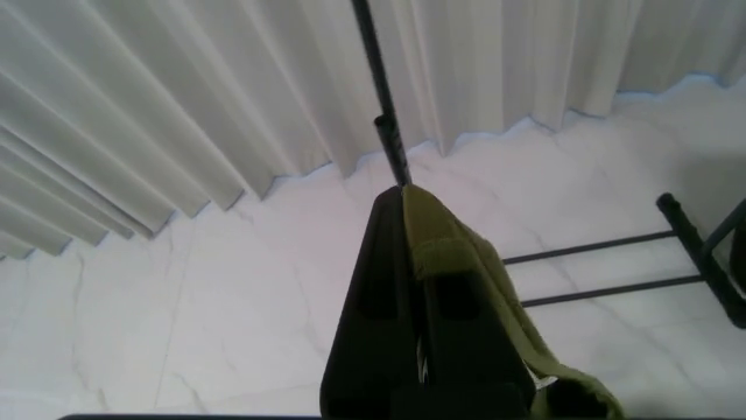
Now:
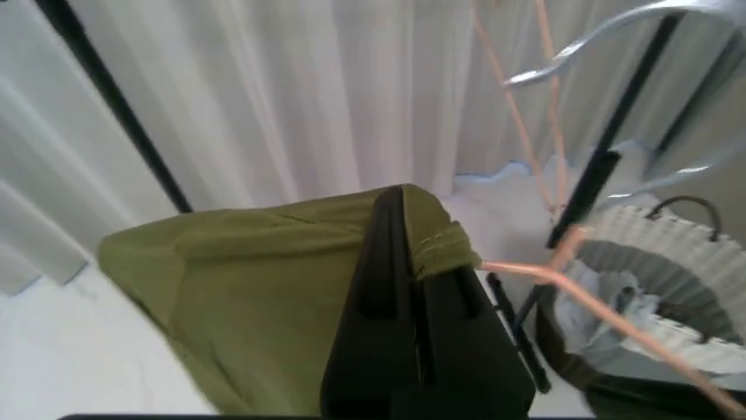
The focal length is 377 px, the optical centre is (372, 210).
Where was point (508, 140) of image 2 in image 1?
[694, 40]
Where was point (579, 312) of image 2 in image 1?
out of view
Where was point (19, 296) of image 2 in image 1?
[196, 218]
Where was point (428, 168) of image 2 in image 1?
[583, 83]
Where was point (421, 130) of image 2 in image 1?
[583, 33]
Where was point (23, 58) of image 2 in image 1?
out of view
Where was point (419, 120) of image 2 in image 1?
[582, 21]
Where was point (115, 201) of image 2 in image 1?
[269, 129]
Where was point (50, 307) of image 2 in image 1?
[220, 227]
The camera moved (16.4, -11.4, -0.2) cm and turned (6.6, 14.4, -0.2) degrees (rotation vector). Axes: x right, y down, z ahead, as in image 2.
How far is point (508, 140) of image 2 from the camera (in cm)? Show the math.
Same point in image 1: (694, 40)
Lens distortion: small
Without the rotation = (694, 40) rotated by (-6.6, -14.4, 0.2) degrees = (549, 112)
Parallax in x = 549 - 508 = 41 px
Pixels from centre = 549 - 372 = 177 px
Depth = (focal length * move right - pixels from centre * move ahead) / parallax = (377 * 16.4 - 177 * (-0.2)) / 41 = (6182.8 - (-35.4)) / 41 = 6218.2 / 41 = 151.7 cm
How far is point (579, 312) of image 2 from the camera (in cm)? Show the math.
Same point in image 1: out of view, so can't triangulate
Depth ~ 81.9 cm
